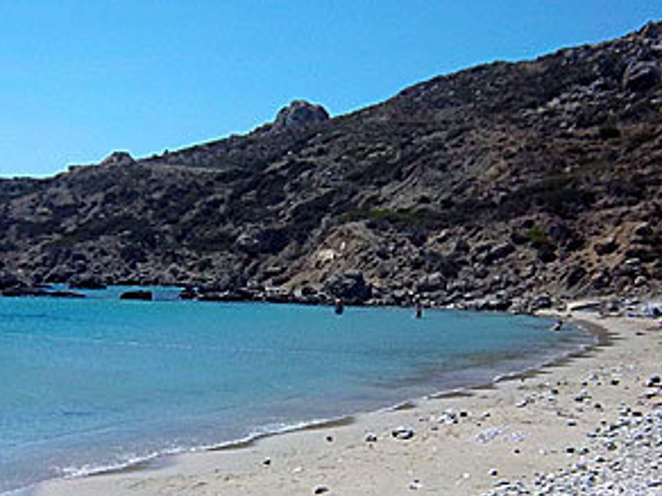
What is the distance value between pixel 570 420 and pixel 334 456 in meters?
5.33

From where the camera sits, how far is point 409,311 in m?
72.9

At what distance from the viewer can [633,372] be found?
27.1 meters

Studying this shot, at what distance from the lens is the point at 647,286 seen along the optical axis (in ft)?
217

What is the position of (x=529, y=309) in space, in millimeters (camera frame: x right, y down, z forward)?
(14717, 4677, 69811)

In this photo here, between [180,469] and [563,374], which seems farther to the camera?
[563,374]

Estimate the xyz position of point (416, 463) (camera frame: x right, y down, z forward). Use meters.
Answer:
(1.30, 3.32, 14.08)

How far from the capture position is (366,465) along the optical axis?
1409 centimetres

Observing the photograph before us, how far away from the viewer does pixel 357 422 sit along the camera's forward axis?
19.3 metres

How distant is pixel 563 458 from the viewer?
44.9 feet

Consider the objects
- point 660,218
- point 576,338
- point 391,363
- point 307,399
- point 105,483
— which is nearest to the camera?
point 105,483

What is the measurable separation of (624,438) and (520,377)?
41.9ft

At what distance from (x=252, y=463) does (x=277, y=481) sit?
1690 millimetres

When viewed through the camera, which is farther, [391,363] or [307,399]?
[391,363]

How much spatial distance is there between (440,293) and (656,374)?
54.3m

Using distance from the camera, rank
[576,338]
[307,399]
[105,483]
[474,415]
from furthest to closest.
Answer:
[576,338], [307,399], [474,415], [105,483]

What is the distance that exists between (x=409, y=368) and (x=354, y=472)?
60.7 ft

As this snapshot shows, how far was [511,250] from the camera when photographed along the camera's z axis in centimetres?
8055

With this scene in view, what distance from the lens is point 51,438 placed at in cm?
1749

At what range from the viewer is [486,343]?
42.8 meters

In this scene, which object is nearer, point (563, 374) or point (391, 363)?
point (563, 374)

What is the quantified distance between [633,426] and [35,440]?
11.0m

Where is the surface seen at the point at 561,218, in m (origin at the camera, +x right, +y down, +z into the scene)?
(19.66, -2.38, 81.21)
